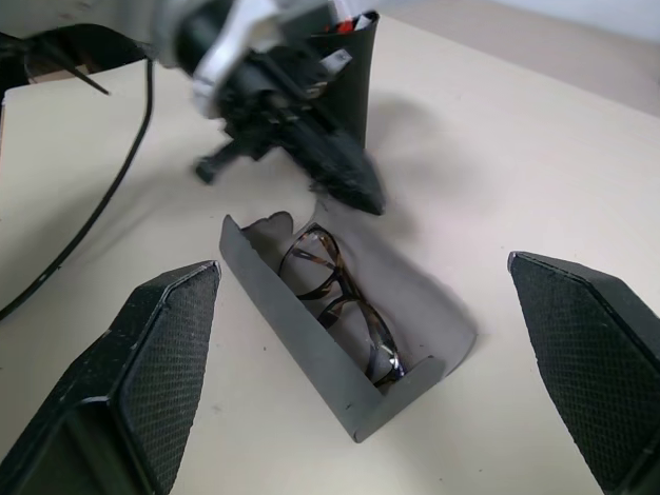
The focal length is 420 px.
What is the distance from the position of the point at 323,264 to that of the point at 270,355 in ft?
0.224

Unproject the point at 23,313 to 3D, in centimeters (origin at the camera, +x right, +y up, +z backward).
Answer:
(-20.7, -4.4, -27.5)

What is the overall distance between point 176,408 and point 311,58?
0.188 metres

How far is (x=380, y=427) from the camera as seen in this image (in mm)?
203

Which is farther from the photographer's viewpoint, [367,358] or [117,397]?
[367,358]

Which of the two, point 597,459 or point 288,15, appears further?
point 288,15

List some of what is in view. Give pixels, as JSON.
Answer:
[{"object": "glasses", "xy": [345, 303]}]

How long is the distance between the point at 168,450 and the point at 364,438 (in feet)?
0.488

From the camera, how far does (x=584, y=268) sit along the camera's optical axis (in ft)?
0.270

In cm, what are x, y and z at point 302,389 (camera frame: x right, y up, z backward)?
(-1.5, -7.6, -22.3)

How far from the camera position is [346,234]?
298mm

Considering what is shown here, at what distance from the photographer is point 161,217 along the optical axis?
337 mm

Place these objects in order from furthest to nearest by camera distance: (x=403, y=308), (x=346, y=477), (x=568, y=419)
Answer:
(x=403, y=308), (x=346, y=477), (x=568, y=419)

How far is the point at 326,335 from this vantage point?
20.9cm

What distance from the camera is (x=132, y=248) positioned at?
31.4cm

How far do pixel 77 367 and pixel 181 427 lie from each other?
24mm

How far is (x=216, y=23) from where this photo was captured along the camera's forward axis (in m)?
0.204

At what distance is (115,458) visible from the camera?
5.8 cm
